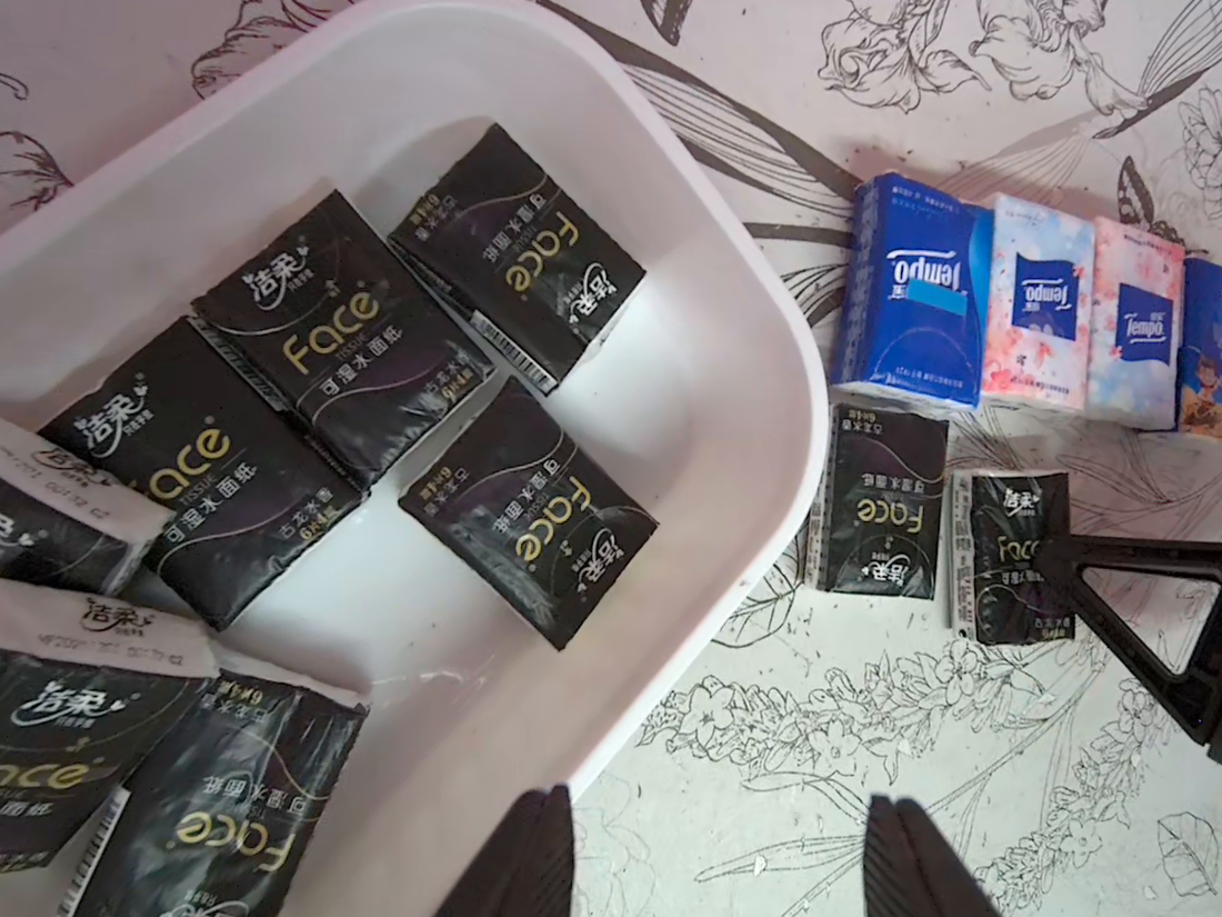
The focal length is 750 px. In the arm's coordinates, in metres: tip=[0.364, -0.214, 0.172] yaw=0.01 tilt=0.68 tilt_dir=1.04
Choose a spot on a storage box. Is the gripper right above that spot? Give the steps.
Storage box: at (708, 385)
Spot straight below the gripper: (547, 646)
Offset right in the picture ≈ 0.054 m
Offset up in the picture ≈ 0.075 m
Picture right, in the arm's axes = (cos(yaw), sin(yaw)) = (cos(0.01), sin(0.01)) = (1.000, 0.010)
Picture up, in the arm's axes = (-sin(yaw), cos(yaw)) = (-0.010, 1.000)
Move = offset right × picture right + offset up × picture up = 0.054 × (1.000, 0.010) + 0.075 × (-0.010, 1.000) = (0.053, 0.076) m
Goal = tip + move = (0.364, -0.214) + (0.053, 0.076) = (0.417, -0.138) m
Length of the move = √(0.053² + 0.076²) = 0.093 m
Lined up (within 0.02 m)? 0.093 ≥ 0.02, so no
